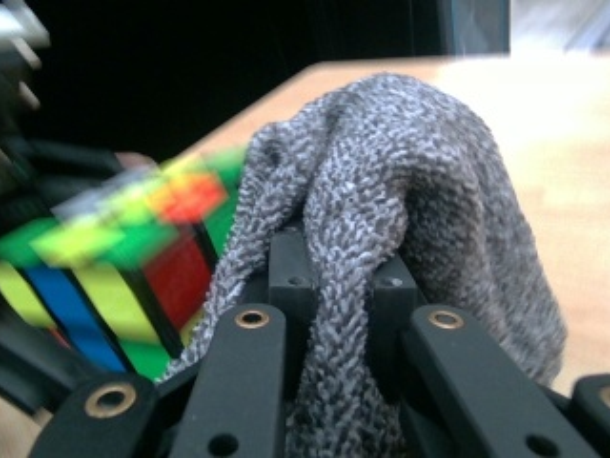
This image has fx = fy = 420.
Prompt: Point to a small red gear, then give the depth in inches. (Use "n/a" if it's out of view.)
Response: n/a

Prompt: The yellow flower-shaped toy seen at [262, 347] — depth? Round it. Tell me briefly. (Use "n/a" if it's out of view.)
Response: n/a

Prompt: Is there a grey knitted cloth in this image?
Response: Yes.

